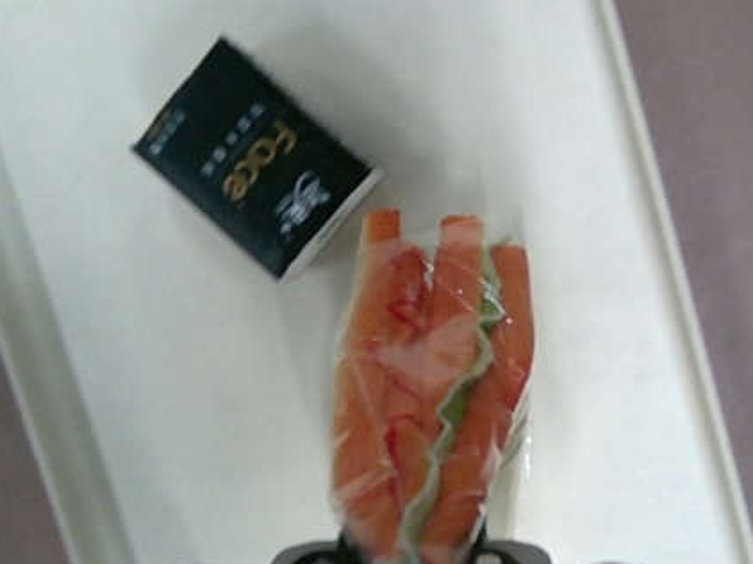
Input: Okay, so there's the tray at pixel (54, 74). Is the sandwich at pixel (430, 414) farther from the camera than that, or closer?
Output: closer
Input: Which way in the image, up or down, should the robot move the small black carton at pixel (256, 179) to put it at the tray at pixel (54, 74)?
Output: up
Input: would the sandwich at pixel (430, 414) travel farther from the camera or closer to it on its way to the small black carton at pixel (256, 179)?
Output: farther
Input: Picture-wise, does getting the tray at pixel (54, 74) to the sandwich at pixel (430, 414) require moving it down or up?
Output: down
